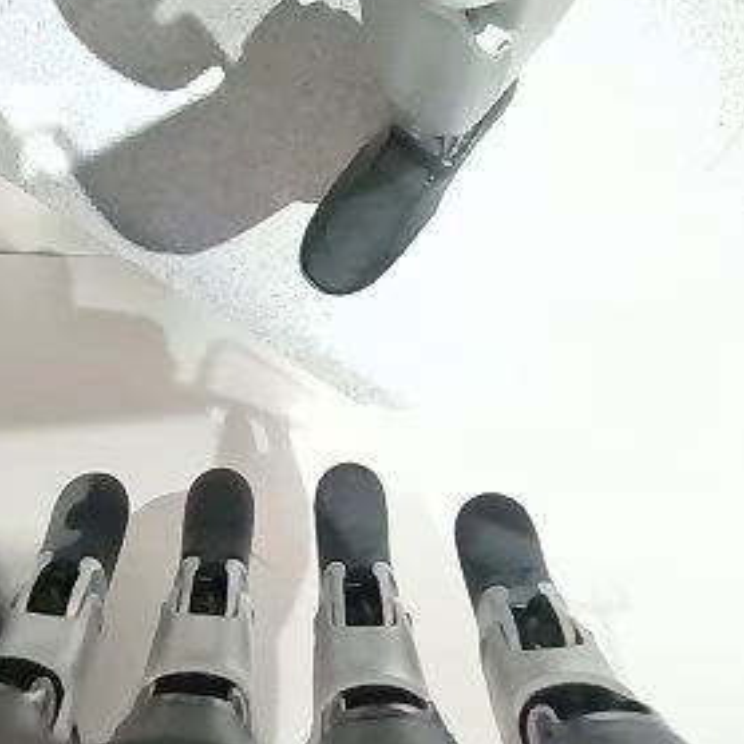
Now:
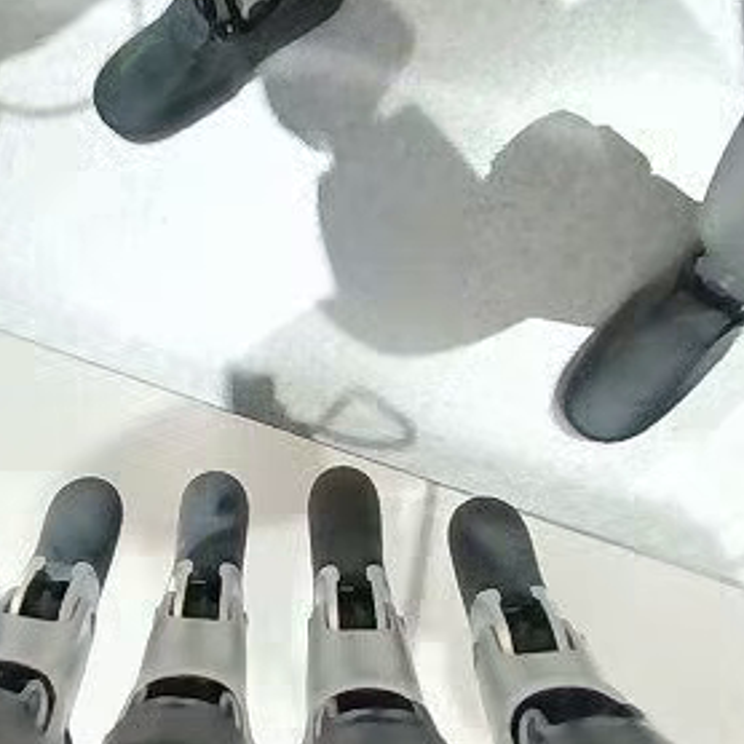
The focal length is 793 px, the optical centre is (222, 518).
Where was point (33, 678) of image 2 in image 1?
on the gripper
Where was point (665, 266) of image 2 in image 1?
[377, 126]
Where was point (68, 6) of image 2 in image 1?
out of view
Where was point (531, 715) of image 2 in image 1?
on the gripper
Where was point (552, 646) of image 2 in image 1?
on the gripper
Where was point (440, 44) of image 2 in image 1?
out of view
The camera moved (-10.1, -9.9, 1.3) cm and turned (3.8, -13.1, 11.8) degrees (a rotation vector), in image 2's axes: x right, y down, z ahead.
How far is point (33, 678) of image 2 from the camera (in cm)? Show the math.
Same point in image 1: it moves with the camera, so can't triangulate
Estimated depth ≈ 9.0 cm
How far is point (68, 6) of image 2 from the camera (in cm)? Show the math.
Same point in image 1: out of view, so can't triangulate
Estimated depth ≈ 56.1 cm
